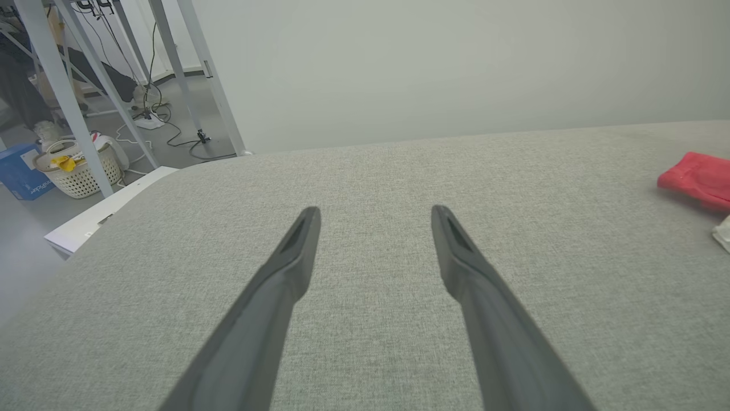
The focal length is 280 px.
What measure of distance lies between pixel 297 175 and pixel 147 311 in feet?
0.607

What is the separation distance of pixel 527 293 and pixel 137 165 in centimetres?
142.7

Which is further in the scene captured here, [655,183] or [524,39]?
[524,39]

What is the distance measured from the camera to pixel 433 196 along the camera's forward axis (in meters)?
0.263

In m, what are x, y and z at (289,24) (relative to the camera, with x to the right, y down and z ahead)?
(-0.131, -0.304, 0.484)

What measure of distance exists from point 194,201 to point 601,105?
28.45 inches

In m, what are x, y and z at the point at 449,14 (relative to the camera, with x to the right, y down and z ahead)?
(0.145, -0.306, 0.460)

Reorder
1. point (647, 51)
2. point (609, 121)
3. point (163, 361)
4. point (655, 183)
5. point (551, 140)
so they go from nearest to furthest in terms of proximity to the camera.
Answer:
1. point (163, 361)
2. point (655, 183)
3. point (551, 140)
4. point (647, 51)
5. point (609, 121)

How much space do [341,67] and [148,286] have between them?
46.1 centimetres

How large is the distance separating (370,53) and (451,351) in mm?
496

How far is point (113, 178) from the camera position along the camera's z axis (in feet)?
3.305

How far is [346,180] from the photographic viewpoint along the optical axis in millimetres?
300

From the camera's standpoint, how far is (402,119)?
57.7 centimetres

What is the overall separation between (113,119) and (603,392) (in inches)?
92.72

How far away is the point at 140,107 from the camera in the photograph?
167.5 cm

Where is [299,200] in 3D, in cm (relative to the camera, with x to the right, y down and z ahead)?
(-6.5, 0.5, 27.9)

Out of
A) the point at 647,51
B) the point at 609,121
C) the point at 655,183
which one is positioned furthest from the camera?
the point at 609,121

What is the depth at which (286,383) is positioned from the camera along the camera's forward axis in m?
0.150

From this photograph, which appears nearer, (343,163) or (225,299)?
(225,299)

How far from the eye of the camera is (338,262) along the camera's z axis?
0.210 meters

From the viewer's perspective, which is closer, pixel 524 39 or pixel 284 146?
pixel 524 39

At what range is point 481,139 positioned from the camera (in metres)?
0.374

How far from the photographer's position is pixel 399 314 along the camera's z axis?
174mm
